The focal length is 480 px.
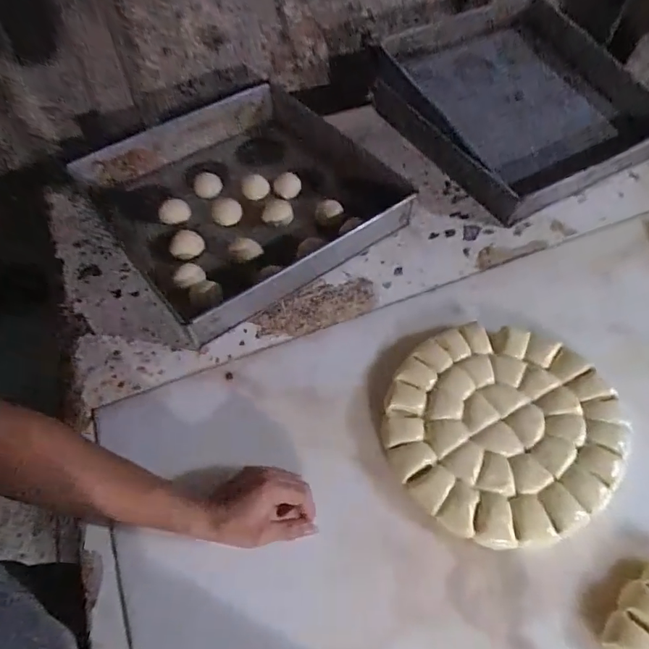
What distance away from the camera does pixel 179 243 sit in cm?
75.6

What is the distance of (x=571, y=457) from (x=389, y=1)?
1.38 metres

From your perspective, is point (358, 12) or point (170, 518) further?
point (358, 12)

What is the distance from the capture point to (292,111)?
0.90 m

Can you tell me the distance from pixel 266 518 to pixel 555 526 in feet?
0.99

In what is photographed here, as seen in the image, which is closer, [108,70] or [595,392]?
[595,392]

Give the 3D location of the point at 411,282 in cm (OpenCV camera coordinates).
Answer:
(13.1, -6.4, 72.7)

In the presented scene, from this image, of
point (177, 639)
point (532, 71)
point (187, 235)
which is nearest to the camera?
point (177, 639)

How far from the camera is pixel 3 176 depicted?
118.7 centimetres

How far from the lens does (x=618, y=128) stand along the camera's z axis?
34.25 inches

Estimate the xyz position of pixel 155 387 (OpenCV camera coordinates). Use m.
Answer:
(-0.219, 0.081, 0.625)

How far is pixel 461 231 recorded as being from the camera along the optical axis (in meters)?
0.78

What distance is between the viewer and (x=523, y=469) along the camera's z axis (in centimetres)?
53.7

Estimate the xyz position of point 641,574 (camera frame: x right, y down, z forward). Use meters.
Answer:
(0.317, 0.250, 0.482)

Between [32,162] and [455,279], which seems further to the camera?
[32,162]

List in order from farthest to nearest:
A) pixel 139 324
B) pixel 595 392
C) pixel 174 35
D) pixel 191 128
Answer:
pixel 174 35, pixel 191 128, pixel 139 324, pixel 595 392

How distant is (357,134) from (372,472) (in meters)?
0.69

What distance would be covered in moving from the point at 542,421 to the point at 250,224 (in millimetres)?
528

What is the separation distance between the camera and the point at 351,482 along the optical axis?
21.83 inches

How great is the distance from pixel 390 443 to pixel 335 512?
98 millimetres

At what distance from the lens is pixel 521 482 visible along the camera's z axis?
1.734 ft

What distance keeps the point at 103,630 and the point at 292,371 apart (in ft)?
1.12

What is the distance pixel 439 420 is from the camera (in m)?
0.57
